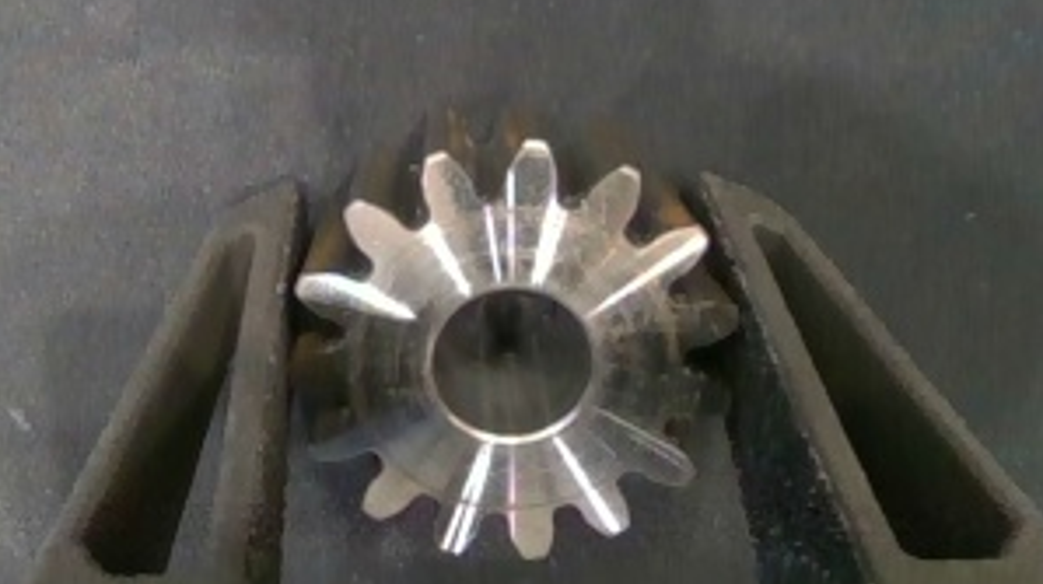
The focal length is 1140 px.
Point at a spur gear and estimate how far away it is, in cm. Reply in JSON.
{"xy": [516, 323], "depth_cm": 10.9}
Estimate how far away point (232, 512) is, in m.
0.081
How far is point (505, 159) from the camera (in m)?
0.119
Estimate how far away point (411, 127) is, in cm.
12.4
